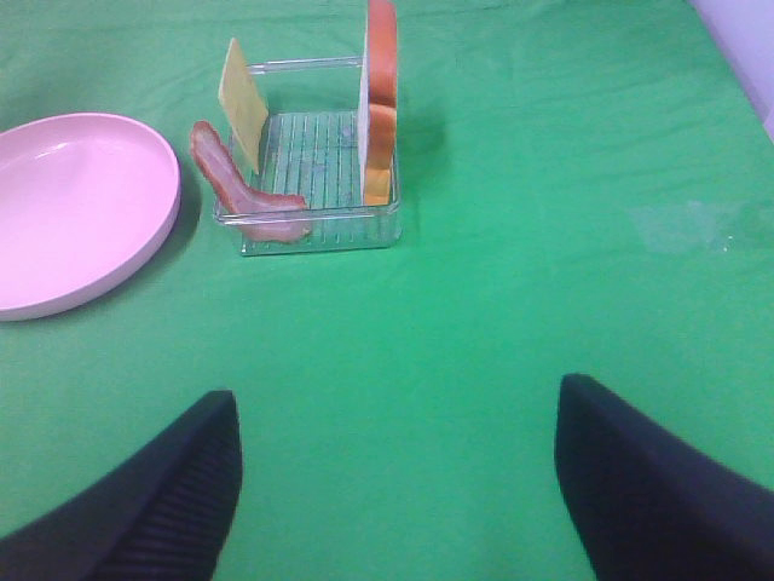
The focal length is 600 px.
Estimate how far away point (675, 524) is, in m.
0.076
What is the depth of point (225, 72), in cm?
48.0
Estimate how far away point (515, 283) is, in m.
0.434
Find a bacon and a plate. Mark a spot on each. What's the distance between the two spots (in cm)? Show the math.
Bacon: pixel (240, 199), depth ≈ 45.0 cm
Plate: pixel (90, 180), depth ≈ 51.6 cm
Difference across the image ≈ 14.4 cm
Depth difference = 51.6 - 45.0 = 6.6 cm
Total distance = sqrt(difference across the image^2 + depth difference^2) = sqrt(14.4^2 + 6.6^2) = 15.8 cm
